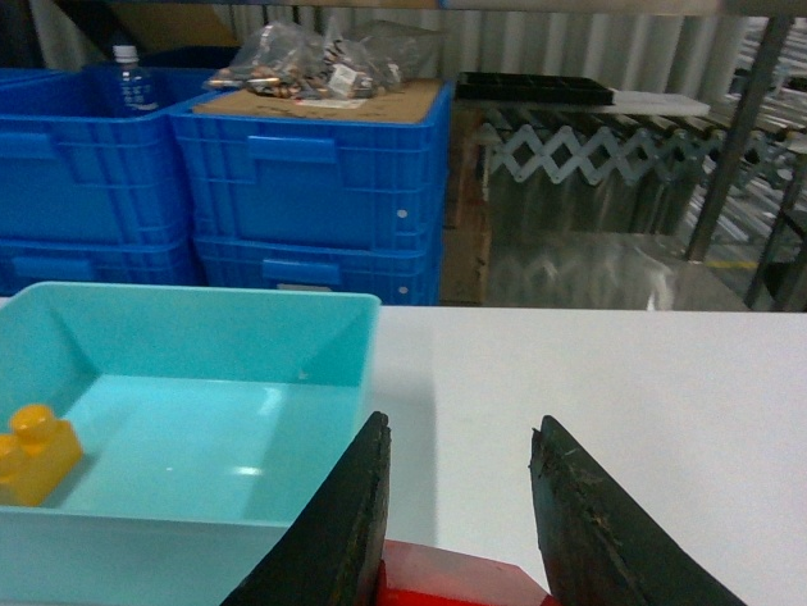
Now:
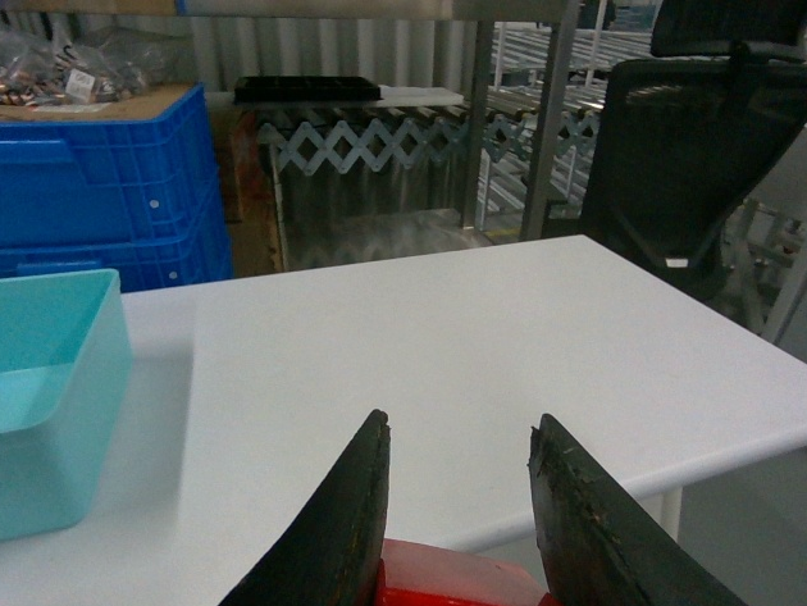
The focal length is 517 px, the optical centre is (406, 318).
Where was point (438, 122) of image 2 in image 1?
[678, 136]
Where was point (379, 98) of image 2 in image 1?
[610, 103]
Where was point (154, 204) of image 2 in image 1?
[401, 214]
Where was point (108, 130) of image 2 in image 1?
[376, 132]
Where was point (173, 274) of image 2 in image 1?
[403, 289]
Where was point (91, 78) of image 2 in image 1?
[353, 73]
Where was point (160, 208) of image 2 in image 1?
[407, 218]
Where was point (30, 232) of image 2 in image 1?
[279, 228]
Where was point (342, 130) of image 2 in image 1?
[565, 136]
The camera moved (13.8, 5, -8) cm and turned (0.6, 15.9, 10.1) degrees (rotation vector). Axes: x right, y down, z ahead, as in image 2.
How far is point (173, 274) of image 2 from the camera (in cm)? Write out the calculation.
Match in image 1: (403, 289)
Lens distortion: small
Without the rotation = (403, 289) rotated by (-0.6, -15.9, -10.1) degrees = (251, 307)
Disparity in x = 251 - 173 = 78 px
Pixels from centre = 251 - 406 = -155 px
Depth = (focal length · move right - pixels from centre · move ahead) / disparity = (517 · 13.8 - (-155) · (-8)) / 78 = (7134.6 - 1240) / 78 = 5894.6 / 78 = 75.6 cm
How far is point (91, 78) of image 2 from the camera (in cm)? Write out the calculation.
Match in image 1: (353, 73)
Lens distortion: small
Without the rotation = (353, 73) rotated by (-0.6, -15.9, -10.1) degrees = (154, 87)
Disparity in x = 154 - 91 = 63 px
Pixels from centre = 154 - 406 = -252 px
Depth = (focal length · move right - pixels from centre · move ahead) / disparity = (517 · 13.8 - (-252) · (-8)) / 63 = (7134.6 - 2016) / 63 = 5118.6 / 63 = 81.2 cm
